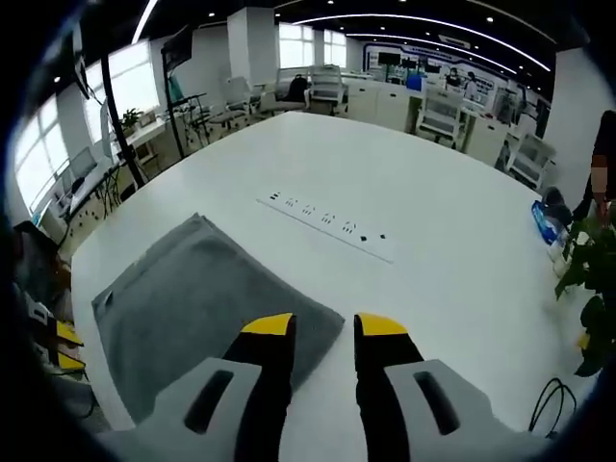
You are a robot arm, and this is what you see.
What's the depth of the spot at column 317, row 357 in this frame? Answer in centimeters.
approximately 19.9 cm
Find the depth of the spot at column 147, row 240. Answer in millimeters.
approximately 330 mm
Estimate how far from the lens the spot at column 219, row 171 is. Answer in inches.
approximately 19.9 in
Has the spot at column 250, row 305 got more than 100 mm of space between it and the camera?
yes
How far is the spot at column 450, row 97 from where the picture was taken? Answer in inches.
approximately 62.1 in
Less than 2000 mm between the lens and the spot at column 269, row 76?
no
